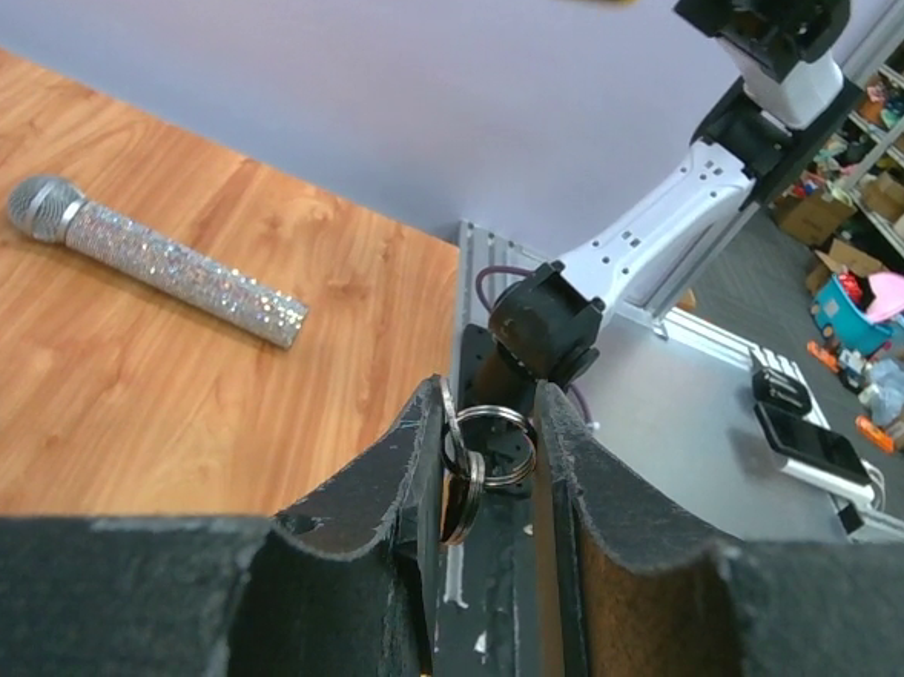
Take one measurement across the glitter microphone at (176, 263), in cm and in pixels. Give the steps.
Real span ≈ 22.7 cm
Edges: (13, 192), (302, 319)
Span in pixels = √((302 − 13)² + (319 − 192)²) = 316 px
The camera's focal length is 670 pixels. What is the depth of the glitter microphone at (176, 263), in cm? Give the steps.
Depth = focal length × real span ÷ span in pixels = 670 × 22.7 ÷ 316 = 48.1 cm
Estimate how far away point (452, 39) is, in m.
0.72
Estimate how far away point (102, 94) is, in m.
0.69
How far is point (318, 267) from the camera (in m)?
0.65
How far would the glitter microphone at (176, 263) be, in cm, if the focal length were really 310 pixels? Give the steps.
Depth = focal length × real span ÷ span in pixels = 310 × 22.7 ÷ 316 = 22.3 cm
